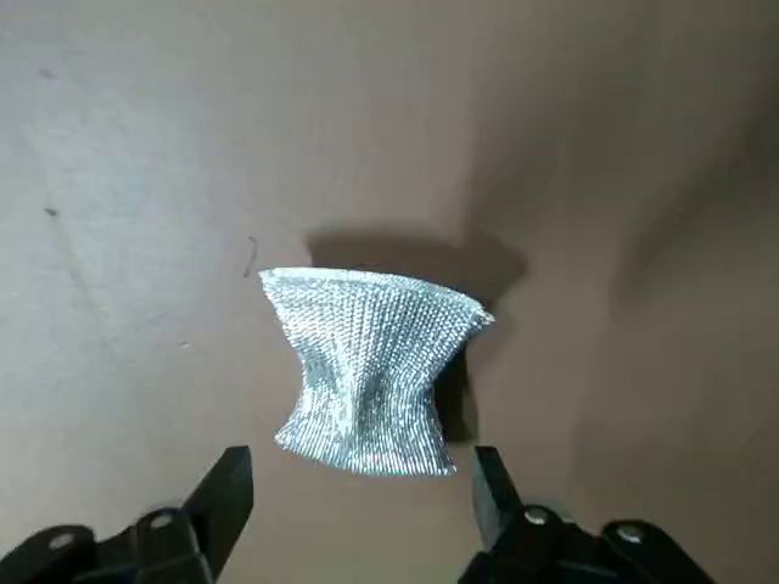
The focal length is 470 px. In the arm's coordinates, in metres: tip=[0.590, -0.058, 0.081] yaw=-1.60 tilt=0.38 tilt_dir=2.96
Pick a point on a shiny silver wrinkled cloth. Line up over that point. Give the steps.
Shiny silver wrinkled cloth: at (374, 337)
Where the gripper would land: (377, 370)
Offset right in the picture ≈ -0.001 m
Offset up in the picture ≈ 0.018 m
Picture right, in the arm's axes = (cos(yaw), sin(yaw)) = (cos(-1.60), sin(-1.60)) = (-0.029, -1.000)
Picture up, in the arm's axes = (-sin(yaw), cos(yaw)) = (1.000, -0.029)
Move = offset right * picture right + offset up * picture up = -0.001 * (-0.029, -1.000) + 0.018 * (1.000, -0.029) = (0.018, 0.000) m
New position = tip + move = (0.590, -0.058) + (0.018, 0.000) = (0.608, -0.058) m
Length of the move = sqrt(0.018^2 + 0.000^2) = 0.018 m
Lined up to begin with (within 0.02 m)? 0.018 < 0.02, so yes
